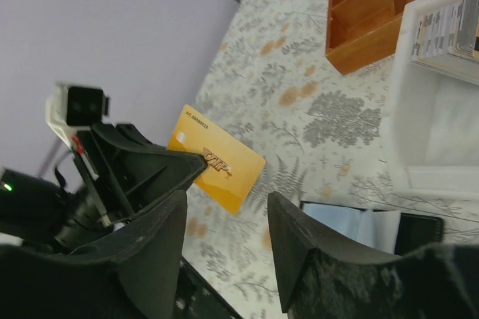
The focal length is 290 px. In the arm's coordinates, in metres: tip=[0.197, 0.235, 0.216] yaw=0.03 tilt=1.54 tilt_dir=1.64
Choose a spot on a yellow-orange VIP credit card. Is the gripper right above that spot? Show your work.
Yellow-orange VIP credit card: at (236, 164)
Where the gripper would land: (407, 272)
Offset right in the picture ≈ -0.030 m
Offset up in the picture ≈ 0.055 m
Picture right, in the arm's axes = (cos(yaw), sin(yaw)) = (cos(0.03), sin(0.03)) = (1.000, 0.030)
Picture up, in the arm's axes = (-sin(yaw), cos(yaw)) = (-0.030, 1.000)
Move = offset right × picture right + offset up × picture up = -0.030 × (1.000, 0.030) + 0.055 × (-0.030, 1.000) = (-0.032, 0.054) m
Target = tip + move = (0.197, 0.235) + (-0.032, 0.054) = (0.165, 0.289) m
Distance to move = √((-0.032)² + 0.054²) = 0.063 m
Lined up (within 0.02 m)? 0.063 ≥ 0.02, so no
